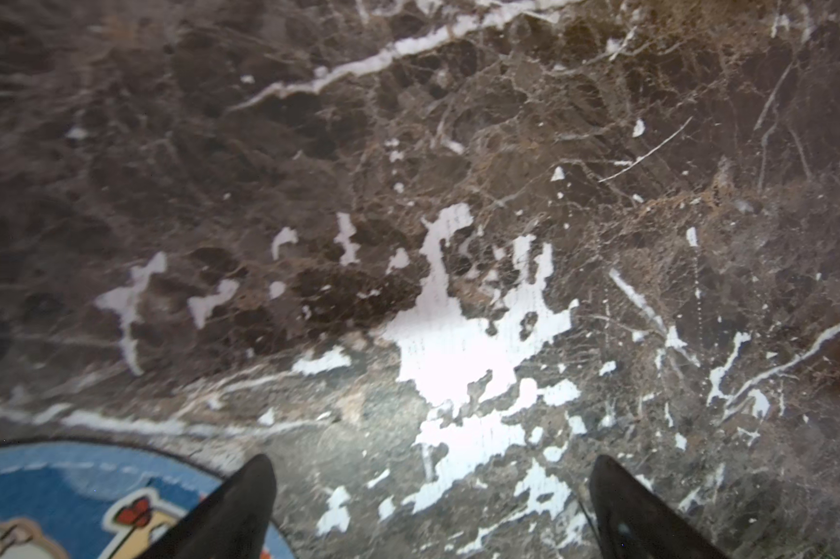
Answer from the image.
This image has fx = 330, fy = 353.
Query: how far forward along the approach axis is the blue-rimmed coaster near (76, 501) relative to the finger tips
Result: 1.2cm
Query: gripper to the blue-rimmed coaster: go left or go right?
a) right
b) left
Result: b
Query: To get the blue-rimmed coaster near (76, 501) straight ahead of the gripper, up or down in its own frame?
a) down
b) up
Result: a
